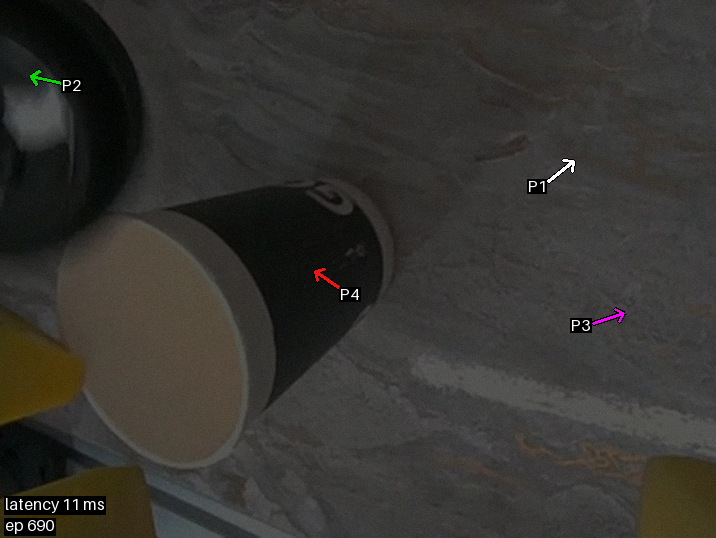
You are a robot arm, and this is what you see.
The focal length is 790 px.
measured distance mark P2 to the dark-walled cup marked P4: 4.3 in
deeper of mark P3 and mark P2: mark P3
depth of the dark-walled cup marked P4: 10.9 in
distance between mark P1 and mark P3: 2.3 in
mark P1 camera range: 11.1 in
